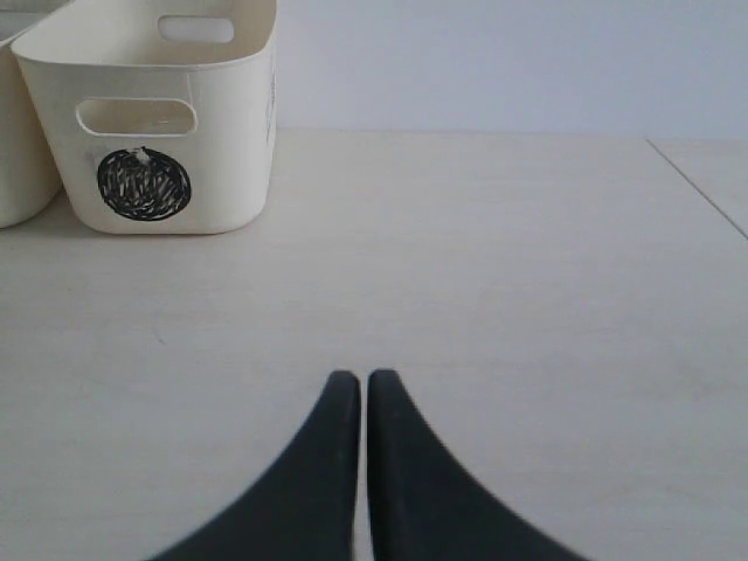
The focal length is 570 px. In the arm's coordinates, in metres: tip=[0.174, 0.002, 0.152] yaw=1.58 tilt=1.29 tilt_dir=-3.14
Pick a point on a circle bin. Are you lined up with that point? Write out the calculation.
Circle bin: at (152, 90)
Where the gripper would land if lowered straight down: below the image
Error right in the image ~ -0.144 m
Error up in the image ~ 0.304 m
Image right, in the arm's axes = (cos(yaw), sin(yaw)) = (cos(1.58), sin(1.58)) = (-0.009, 1.000)
Image up, in the arm's axes = (-sin(yaw), cos(yaw)) = (-1.000, -0.009)
Move = error right * image right + error up * image up = -0.144 * (-0.009, 1.000) + 0.304 * (-1.000, -0.009) = (-0.303, -0.147) m
Target = tip + move = (0.174, 0.002) + (-0.303, -0.147) = (-0.129, -0.145) m
Distance to move = sqrt((-0.303)**2 + (-0.147)**2) = 0.337 m
Lined up (within 0.02 m)? 0.337 >= 0.02, so no
